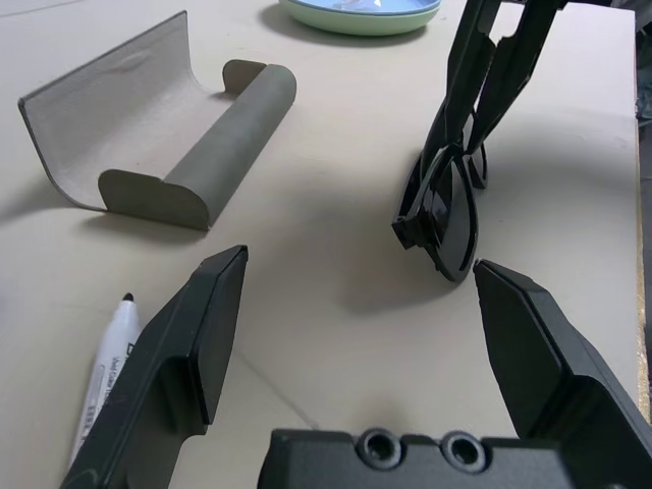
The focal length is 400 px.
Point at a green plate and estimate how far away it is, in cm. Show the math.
Location: (346, 21)
Edge pixels: (294, 18), (431, 18)
Size in pixels = 431 - 294 = 137 px
Actual size ≈ 14.8 cm
Distance from the camera = focal length × actual size / size in pixels = 400 × 14.8 / 137 = 43.2 cm
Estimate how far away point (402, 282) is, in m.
0.185
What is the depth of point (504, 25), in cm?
47.8
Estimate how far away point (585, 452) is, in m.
0.076
